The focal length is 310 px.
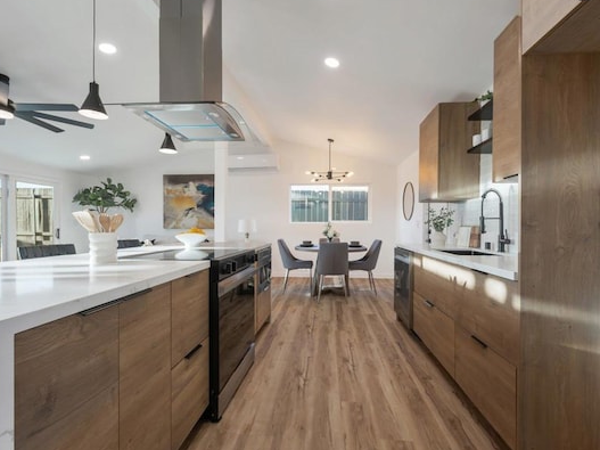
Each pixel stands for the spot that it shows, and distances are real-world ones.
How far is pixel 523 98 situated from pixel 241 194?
230 inches

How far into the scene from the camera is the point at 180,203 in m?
7.26

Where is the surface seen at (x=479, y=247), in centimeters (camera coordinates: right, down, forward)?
(170, 21, 283)

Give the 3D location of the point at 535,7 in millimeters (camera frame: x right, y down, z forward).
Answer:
(985, -907, 1247)

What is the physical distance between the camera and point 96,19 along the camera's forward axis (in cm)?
268

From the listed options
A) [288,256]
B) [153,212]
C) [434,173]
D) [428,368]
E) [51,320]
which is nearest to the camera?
[51,320]

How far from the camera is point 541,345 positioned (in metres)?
1.28

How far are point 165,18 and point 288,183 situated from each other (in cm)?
471

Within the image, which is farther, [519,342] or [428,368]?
[428,368]

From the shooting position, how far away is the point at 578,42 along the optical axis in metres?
1.23

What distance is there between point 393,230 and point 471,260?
4.76 meters

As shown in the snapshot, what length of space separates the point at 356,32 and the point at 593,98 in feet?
5.26

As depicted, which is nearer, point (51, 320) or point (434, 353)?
point (51, 320)

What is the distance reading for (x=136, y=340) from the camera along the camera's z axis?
1067 mm

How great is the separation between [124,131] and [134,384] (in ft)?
17.7

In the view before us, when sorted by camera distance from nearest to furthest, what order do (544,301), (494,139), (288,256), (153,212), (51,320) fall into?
(51,320) < (544,301) < (494,139) < (288,256) < (153,212)

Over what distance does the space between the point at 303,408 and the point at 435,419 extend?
758 millimetres

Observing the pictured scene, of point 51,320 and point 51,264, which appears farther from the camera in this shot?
point 51,264

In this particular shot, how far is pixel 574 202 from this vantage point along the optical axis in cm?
128

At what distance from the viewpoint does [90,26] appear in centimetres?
274

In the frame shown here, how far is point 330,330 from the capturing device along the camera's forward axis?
319cm

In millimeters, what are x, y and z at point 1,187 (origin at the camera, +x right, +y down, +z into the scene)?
(-5074, -642, 5360)

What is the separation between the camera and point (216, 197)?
3.92 meters
